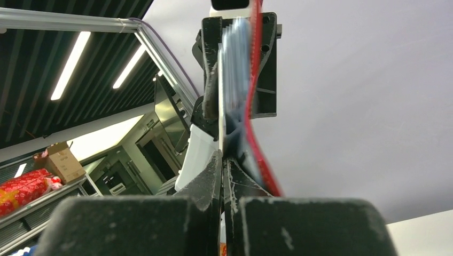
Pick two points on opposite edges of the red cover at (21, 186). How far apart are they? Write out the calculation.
Real size ≈ 30.3 cm
Edge pixels: (16, 177), (29, 201)
Size in the image = √((29 - 16)² + (201 - 177)²) = 27 px
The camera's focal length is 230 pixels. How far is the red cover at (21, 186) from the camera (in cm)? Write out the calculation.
Depth = focal length × real size / size in the image = 230 × 30.3 / 27 = 258.1 cm
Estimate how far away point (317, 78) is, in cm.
58.5
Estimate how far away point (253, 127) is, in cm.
72.5
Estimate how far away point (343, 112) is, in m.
0.58
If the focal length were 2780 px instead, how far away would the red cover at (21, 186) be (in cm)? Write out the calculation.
Depth = focal length × real size / size in the image = 2780 × 30.3 / 27 = 3119.8 cm
